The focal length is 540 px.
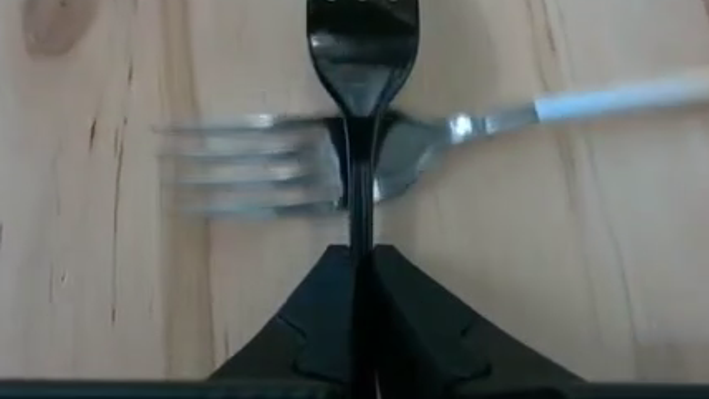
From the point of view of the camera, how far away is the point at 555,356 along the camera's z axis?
0.328ft

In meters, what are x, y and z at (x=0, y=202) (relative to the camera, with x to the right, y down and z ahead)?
(-0.066, 0.001, 0.095)

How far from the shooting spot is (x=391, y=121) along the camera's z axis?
0.10 meters

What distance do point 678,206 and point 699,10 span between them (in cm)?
4.2

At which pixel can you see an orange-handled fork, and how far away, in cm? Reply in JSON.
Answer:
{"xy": [265, 166], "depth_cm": 10.0}

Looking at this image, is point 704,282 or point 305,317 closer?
point 305,317

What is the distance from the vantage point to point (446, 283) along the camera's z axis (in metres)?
0.10

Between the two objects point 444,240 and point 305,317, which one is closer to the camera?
point 305,317

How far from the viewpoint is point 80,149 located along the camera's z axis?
0.10 m

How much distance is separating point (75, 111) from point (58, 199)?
0.02 metres

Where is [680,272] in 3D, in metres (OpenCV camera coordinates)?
(0.061, 0.014, 0.105)

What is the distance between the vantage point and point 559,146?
10.6cm

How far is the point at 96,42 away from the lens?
10.1 cm

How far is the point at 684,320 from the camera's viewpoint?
103mm

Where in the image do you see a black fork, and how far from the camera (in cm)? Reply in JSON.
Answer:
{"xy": [363, 30], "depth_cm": 9.8}

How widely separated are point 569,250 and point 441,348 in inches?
1.85

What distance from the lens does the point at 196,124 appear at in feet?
0.33

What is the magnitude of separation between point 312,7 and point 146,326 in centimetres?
6.6
